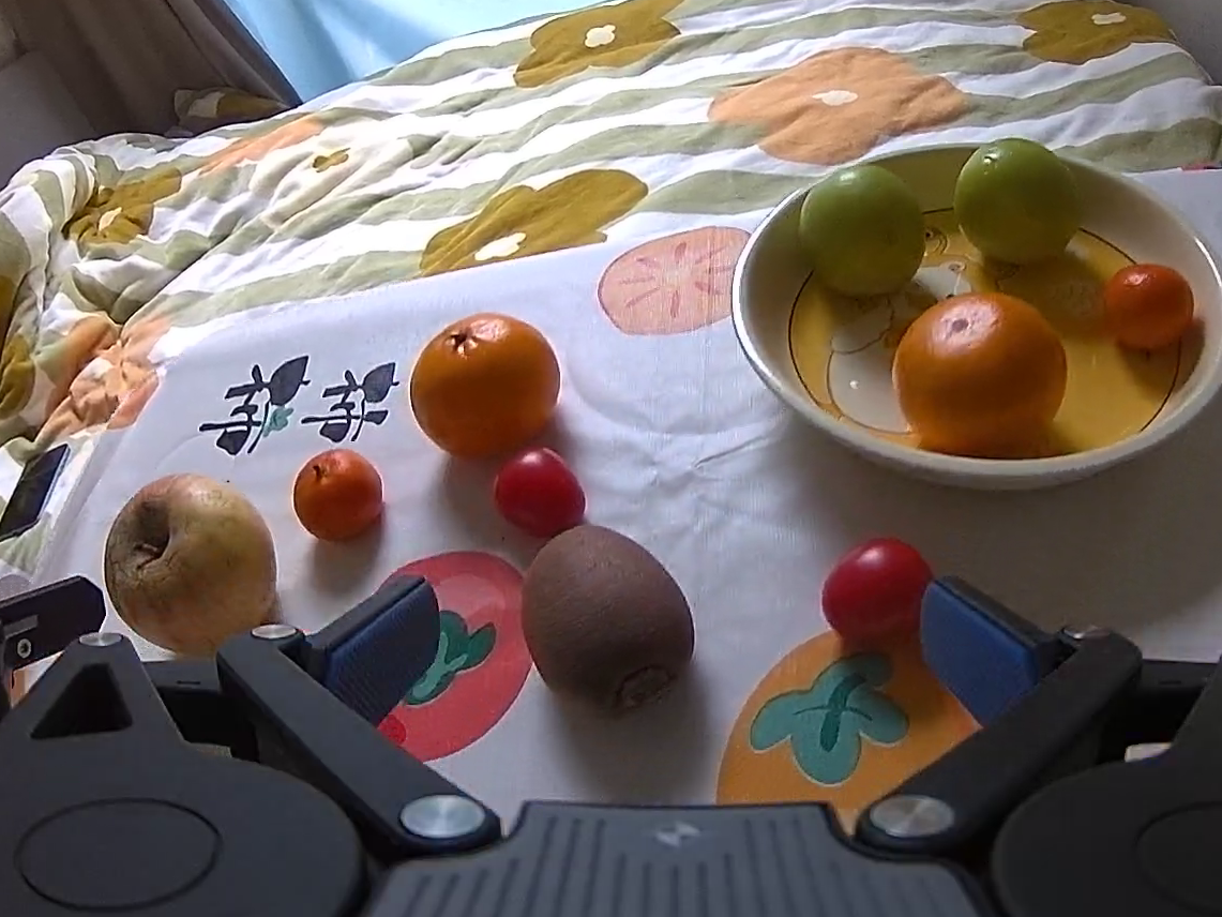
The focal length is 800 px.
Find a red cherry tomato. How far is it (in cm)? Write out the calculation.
Pixel: (541, 494)
Edge pixels: (500, 512), (574, 475)
Size in the image = sqrt((574 - 500)^2 + (512 - 475)^2) = 83 px
Physical size: about 3.0 cm
Distance = focal length * physical size / size in the image = 800 * 3.0 / 83 = 28.9 cm
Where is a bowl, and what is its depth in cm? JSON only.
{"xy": [820, 349], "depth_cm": 31.6}
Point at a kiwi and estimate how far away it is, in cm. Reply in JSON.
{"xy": [606, 619], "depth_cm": 22.2}
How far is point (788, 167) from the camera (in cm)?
77.3
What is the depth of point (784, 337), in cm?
31.9
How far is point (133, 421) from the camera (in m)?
0.41
